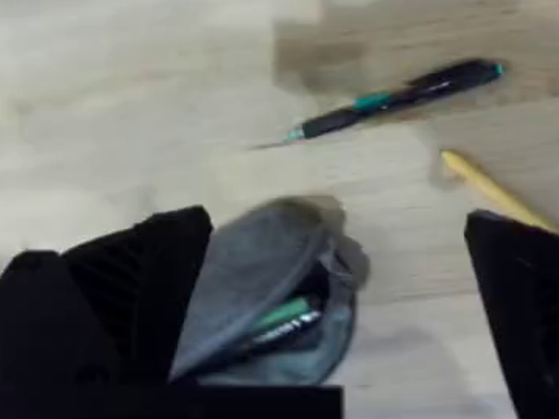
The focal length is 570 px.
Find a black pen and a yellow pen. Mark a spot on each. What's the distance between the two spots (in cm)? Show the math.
Black pen: pixel (397, 97), depth: about 35.2 cm
Yellow pen: pixel (491, 189), depth: about 36.8 cm
Gap in the image plane: about 8.4 cm
Depth gap = 36.8 - 35.2 = 1.6 cm
Total distance = sqrt(gap in the image plane^2 + depth gap^2) = sqrt(8.4^2 + 1.6^2) = 8.6 cm
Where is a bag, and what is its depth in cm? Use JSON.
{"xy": [267, 278], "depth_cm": 36.2}
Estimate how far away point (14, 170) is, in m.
0.418
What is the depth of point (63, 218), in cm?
43.1
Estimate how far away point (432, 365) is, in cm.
44.4
